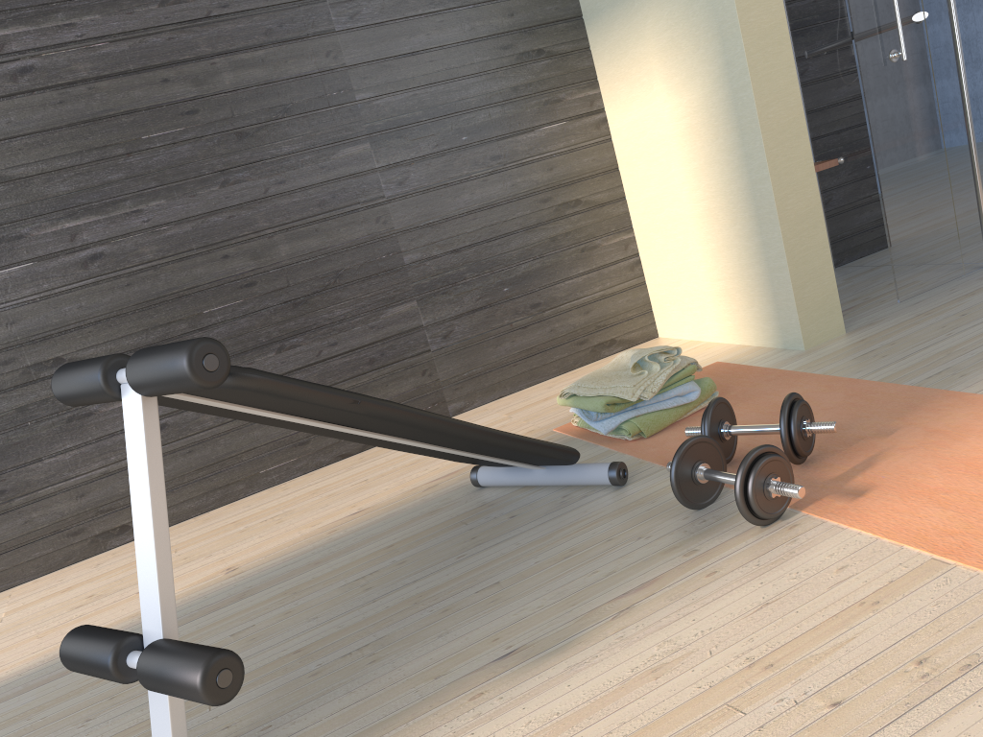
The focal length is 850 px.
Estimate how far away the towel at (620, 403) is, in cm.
277.0
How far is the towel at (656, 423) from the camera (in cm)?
278.1
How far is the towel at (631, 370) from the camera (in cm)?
274.5
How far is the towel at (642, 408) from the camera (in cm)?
275.8
